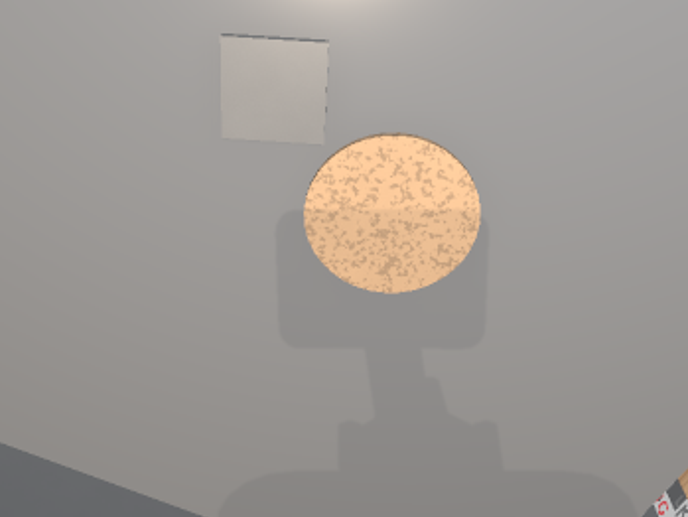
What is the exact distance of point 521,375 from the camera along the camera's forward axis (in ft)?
1.449

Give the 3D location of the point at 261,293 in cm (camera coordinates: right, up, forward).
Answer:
(-4.4, -1.8, 41.9)

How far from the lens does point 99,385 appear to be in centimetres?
45.3

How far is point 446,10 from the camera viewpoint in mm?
343

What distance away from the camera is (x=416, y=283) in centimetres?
40.8

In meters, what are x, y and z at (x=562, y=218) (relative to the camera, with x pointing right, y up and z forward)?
(0.109, 0.020, 0.392)

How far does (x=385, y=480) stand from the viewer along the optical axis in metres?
0.484

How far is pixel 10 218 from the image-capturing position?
40.0 centimetres

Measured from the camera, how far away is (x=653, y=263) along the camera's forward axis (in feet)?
1.324

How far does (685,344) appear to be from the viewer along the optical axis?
1.404ft
